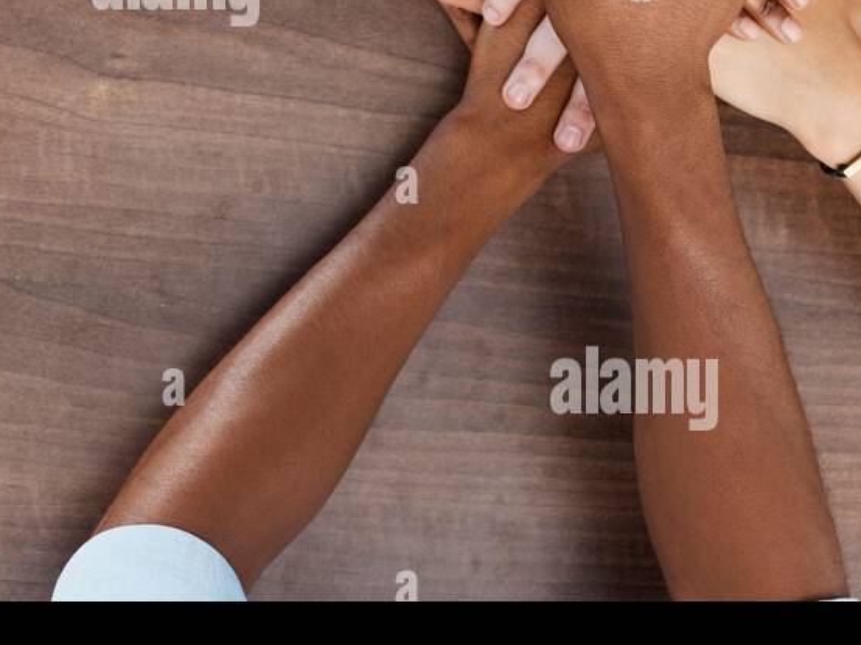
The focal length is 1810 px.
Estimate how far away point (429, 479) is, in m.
1.067
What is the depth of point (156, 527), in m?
0.962
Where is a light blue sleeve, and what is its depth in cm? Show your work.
Pixel: (148, 569)
Endpoints: (62, 569), (237, 575)
Size in pixels = sqrt((237 - 62)^2 + (575 - 569)^2) = 175 px
Real size ≈ 9.0 cm
Distance = focal length * real size / size in pixels = 1810 * 9.0 / 175 = 93.1 cm
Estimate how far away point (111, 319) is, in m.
1.072
